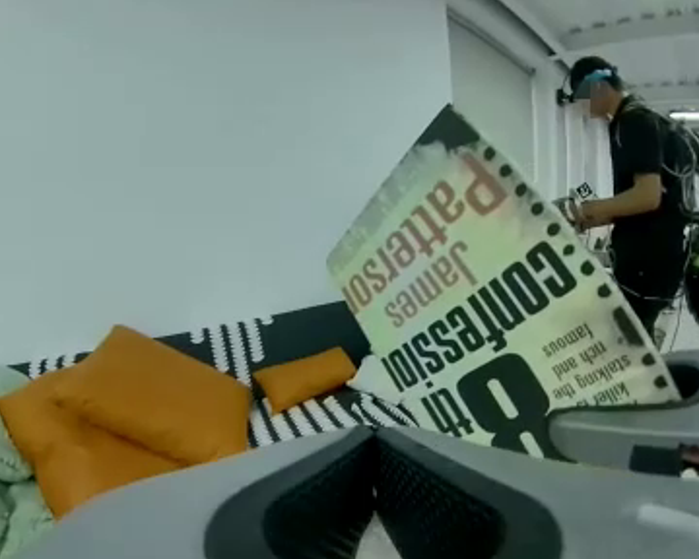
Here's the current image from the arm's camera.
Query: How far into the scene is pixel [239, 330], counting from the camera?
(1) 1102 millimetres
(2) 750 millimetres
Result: (1) 1102 millimetres
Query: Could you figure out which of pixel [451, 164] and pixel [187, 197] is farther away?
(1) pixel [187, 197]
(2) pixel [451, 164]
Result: (1) pixel [187, 197]
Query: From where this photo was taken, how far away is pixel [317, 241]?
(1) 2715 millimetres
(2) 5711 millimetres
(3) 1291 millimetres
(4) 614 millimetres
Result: (3) 1291 millimetres
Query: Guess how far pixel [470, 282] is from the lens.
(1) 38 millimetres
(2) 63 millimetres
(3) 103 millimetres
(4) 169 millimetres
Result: (4) 169 millimetres
